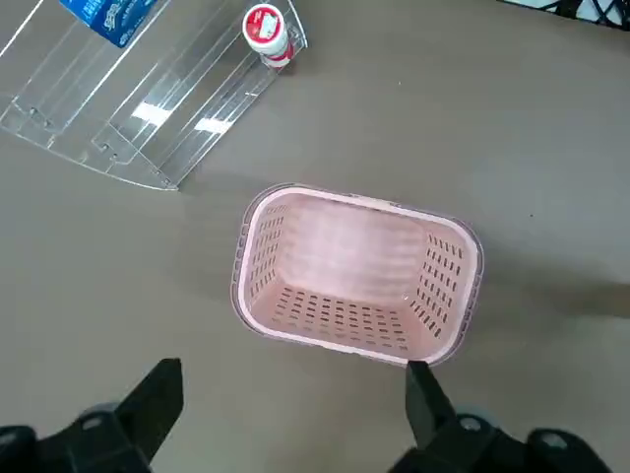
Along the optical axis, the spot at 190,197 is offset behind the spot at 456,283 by 14.4 cm.
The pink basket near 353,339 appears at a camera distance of 51.9 cm.
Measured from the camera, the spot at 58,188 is 64.8 cm away.
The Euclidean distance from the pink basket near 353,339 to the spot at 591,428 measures 50.9 cm.
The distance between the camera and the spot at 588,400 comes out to 67.0 cm.
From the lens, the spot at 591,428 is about 67.8 cm away.
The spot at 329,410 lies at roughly 69.3 cm from the camera.
